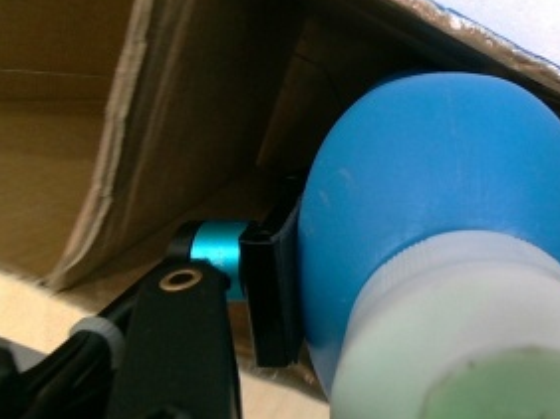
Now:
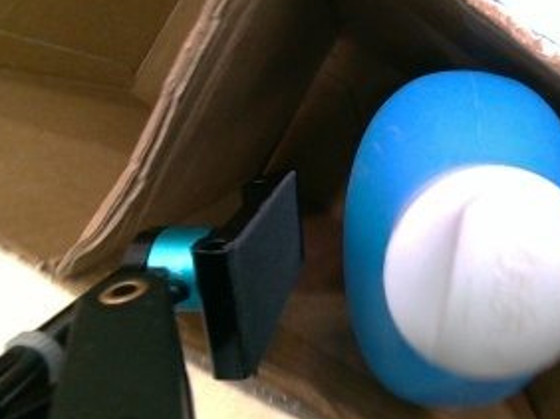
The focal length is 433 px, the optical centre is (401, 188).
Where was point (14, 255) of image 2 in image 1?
[15, 275]
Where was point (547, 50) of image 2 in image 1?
[454, 24]
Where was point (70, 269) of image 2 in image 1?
[60, 283]
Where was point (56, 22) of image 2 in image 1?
[31, 49]
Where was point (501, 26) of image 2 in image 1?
[407, 8]
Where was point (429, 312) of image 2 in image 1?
moved
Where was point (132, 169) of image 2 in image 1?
[96, 189]
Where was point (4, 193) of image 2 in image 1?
[1, 221]
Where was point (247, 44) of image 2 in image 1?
[191, 53]
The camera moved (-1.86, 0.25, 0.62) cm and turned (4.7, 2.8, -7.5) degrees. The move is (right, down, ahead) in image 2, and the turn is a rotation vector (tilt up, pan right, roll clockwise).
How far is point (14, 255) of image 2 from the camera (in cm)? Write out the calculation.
Match in image 1: (15, 275)
Lens distortion: small
With the camera's turn undone = (15, 275) rotated by (-4.7, -2.8, 7.5) degrees = (-42, 261)
Shift in x = -42 - 14 = -56 px
Pixels from centre = -42 - 401 = -443 px
Depth = (focal length * move right - pixels from centre * move ahead) / shift = (433 * (-1.86) - (-443) * 0.62) / (-56) = (-805.38 - (-274.66)) / (-56) = -530.72 / (-56) = 9.5 cm
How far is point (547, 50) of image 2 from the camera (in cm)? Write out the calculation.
Match in image 1: (454, 24)
Lens distortion: small
With the camera's turn undone = (454, 24) rotated by (-4.7, -2.8, 7.5) degrees = (450, 71)
Shift in x = 450 - 547 = -97 px
Pixels from centre = 450 - 401 = 49 px
Depth = (focal length * move right - pixels from centre * move ahead) / shift = (433 * (-1.86) - 49 * 0.62) / (-97) = (-805.38 - 30.38) / (-97) = -835.76 / (-97) = 8.6 cm
